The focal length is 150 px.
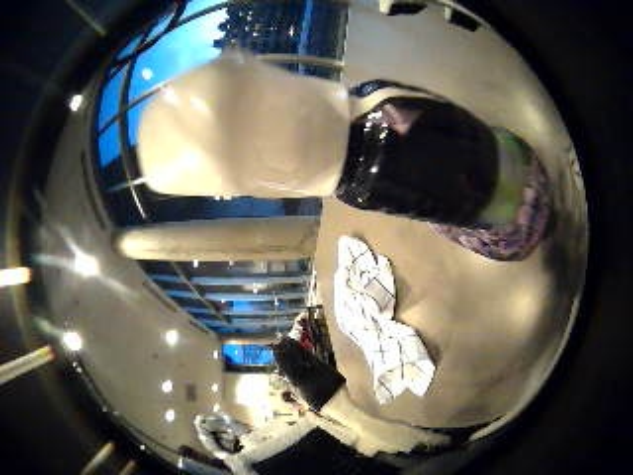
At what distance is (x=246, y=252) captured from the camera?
1.765 metres

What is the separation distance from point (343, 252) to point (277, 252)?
1.537 m

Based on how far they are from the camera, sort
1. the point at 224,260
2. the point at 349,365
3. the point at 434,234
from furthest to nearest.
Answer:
the point at 224,260
the point at 349,365
the point at 434,234

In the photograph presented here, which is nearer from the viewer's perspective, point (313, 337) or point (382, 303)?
point (382, 303)

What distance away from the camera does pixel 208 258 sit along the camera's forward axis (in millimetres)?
1736

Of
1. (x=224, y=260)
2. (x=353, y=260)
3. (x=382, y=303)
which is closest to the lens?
(x=382, y=303)

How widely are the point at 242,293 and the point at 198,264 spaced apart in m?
1.508

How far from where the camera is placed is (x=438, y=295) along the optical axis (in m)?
0.179

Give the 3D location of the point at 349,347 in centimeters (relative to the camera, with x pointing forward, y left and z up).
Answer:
(50.1, -13.8, -45.3)

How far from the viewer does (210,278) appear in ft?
10.465

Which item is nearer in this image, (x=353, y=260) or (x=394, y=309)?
(x=394, y=309)

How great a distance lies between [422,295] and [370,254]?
0.169 metres

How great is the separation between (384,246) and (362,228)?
4.46 inches

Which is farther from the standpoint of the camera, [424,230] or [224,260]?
[224,260]

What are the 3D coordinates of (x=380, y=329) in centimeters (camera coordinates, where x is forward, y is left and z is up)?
(27.9, -14.6, -21.1)

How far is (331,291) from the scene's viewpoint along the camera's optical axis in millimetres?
745

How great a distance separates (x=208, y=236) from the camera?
1.641 m

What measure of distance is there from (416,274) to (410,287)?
0.104 ft

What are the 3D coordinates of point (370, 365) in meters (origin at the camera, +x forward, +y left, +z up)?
(0.280, -0.140, -0.326)

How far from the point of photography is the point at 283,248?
1837 millimetres

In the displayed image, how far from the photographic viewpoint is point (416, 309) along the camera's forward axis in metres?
0.221

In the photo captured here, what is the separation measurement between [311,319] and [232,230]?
1.441 m

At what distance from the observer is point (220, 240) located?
5.467 feet
